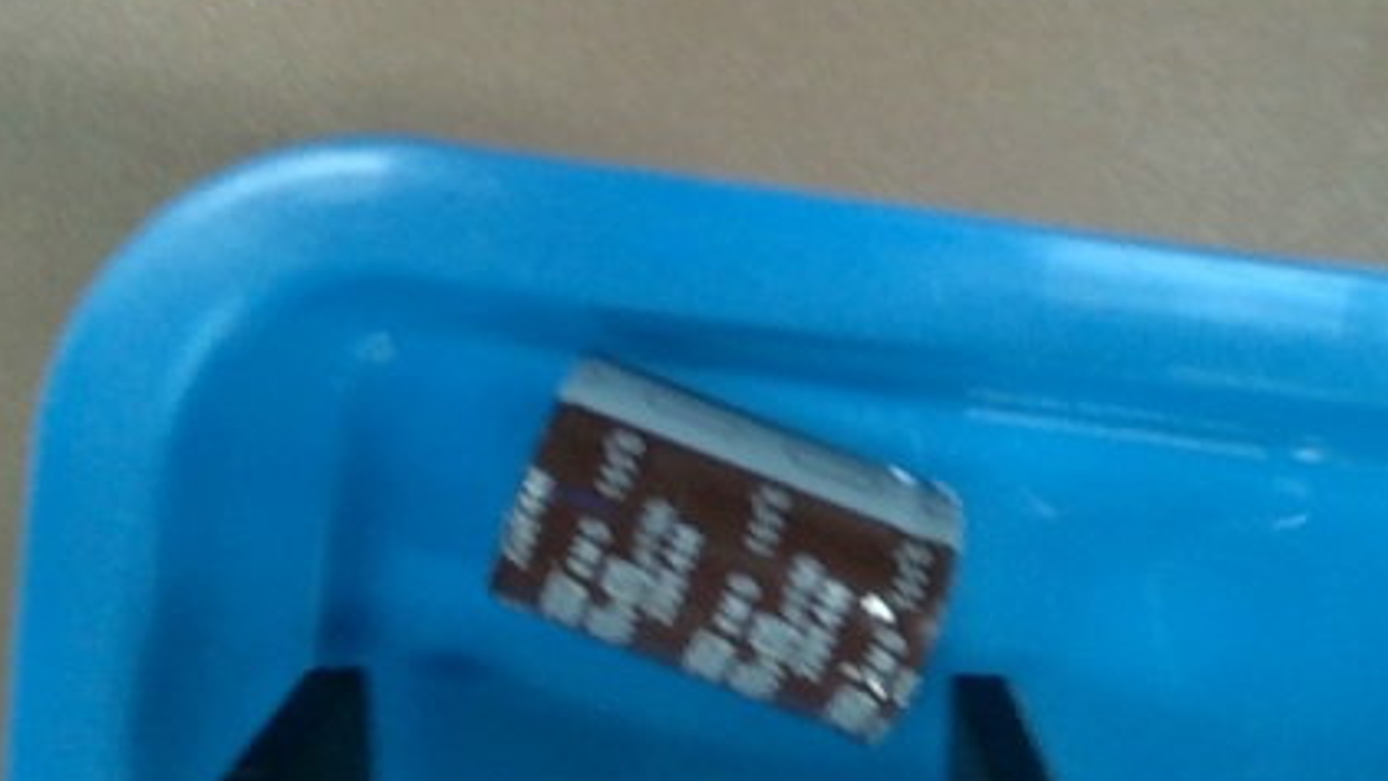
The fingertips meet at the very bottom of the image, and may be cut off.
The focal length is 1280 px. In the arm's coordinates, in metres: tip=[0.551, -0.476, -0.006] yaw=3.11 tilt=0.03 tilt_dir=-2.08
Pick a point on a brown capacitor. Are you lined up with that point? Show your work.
Brown capacitor: pixel (726, 551)
Where the gripper would land: (655, 767)
Offset right in the image ≈ 0.010 m
Offset up in the image ≈ 0.037 m
Image right, in the arm's axes = (cos(yaw), sin(yaw)) = (cos(3.11), sin(3.11)) = (-1.000, 0.032)
Image up, in the arm's axes = (-sin(yaw), cos(yaw)) = (-0.032, -1.000)
Move = offset right × image right + offset up × image up = 0.010 × (-1.000, 0.032) + 0.037 × (-0.032, -1.000) = (-0.011, -0.037) m
New position = tip + move = (0.551, -0.476) + (-0.011, -0.037) = (0.540, -0.513) m
Distance to move = √((-0.011)² + (-0.037)²) = 0.039 m
Lined up (within 0.02 m)? 0.039 ≥ 0.02, so no
